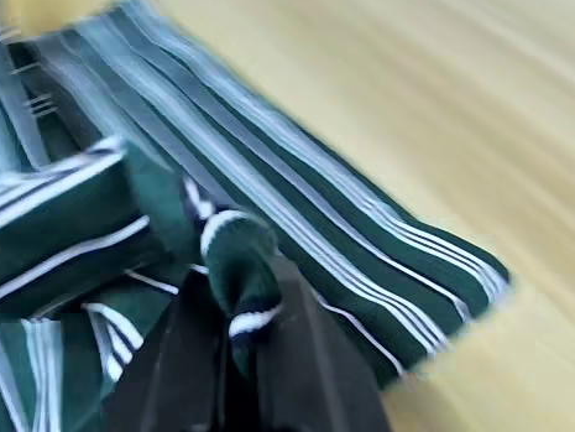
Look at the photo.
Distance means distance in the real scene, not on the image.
- Distance from pixel [142, 354] to pixel [57, 60]?
- 24.8 cm
- Estimate the true distance between pixel [115, 107] and pixel [450, 270].
- 19.7 cm
- If I'm looking through this camera, how far away is pixel [142, 354]?
- 6.1 cm
- Which sits closer to the camera, pixel [22, 193] or pixel [115, 107], in this frame?
- pixel [22, 193]
- I need to know: is pixel [450, 270] nearer the camera than pixel [475, 140] is? Yes or no?
- yes
- Pixel [89, 218] and pixel [57, 60]: which is further from the camera?
- pixel [57, 60]
- Can you estimate how far pixel [89, 218] is from pixel [475, 140]?
- 20.3 cm
